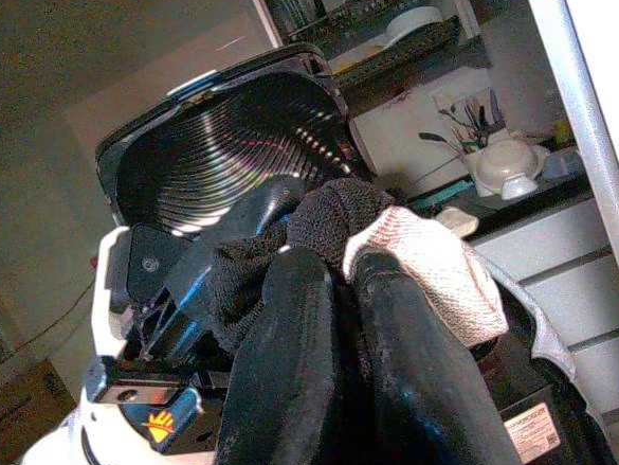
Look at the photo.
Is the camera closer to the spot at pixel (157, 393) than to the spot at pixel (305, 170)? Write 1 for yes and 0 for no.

1

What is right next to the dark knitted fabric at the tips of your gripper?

A pale pinkish-white piece of fabric is next to it.

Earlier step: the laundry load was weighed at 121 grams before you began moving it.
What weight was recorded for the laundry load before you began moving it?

121 grams

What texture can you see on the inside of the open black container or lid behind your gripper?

It has shiny, curved ridges.

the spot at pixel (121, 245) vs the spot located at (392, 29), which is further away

the spot located at (392, 29)

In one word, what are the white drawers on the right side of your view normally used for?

Storage

